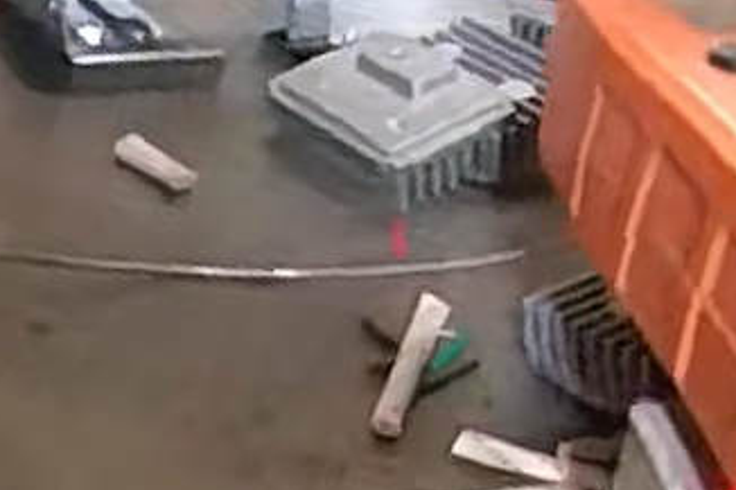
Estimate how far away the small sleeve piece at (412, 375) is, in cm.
24.6
